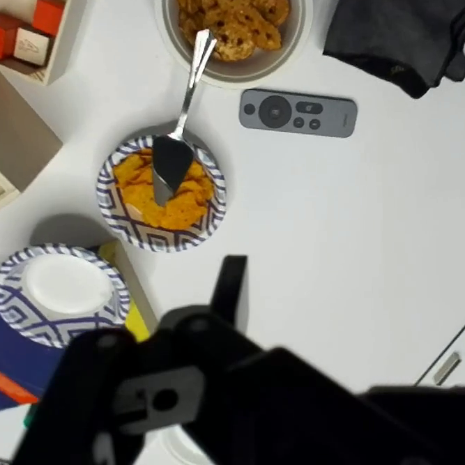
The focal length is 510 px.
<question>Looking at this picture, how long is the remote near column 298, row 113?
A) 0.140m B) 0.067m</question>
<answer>A</answer>
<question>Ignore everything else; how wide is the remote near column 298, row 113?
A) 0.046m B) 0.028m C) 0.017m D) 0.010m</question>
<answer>A</answer>
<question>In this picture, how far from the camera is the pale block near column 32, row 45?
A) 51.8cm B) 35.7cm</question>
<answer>A</answer>
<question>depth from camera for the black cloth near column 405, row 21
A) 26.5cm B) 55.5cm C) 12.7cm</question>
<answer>B</answer>
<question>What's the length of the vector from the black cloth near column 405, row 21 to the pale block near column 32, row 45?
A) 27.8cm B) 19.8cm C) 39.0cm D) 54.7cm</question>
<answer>C</answer>
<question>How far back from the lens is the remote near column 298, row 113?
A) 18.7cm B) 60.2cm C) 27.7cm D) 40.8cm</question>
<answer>B</answer>
